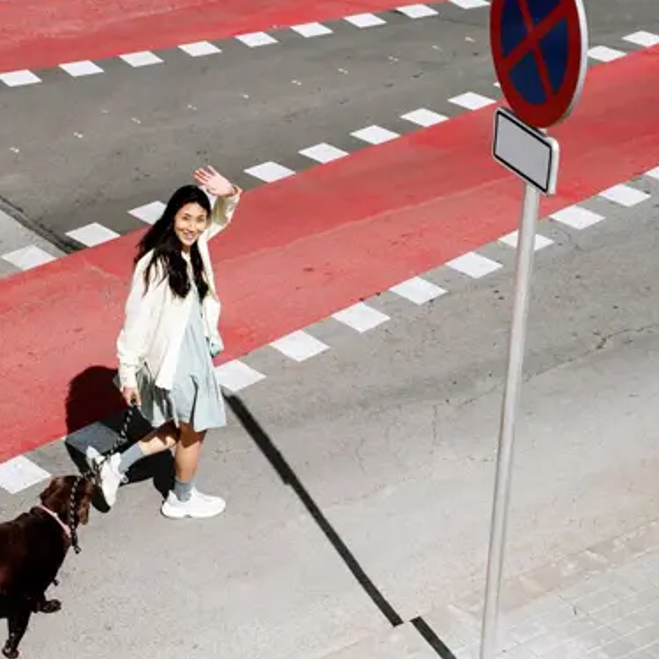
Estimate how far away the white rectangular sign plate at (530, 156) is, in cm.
676.6
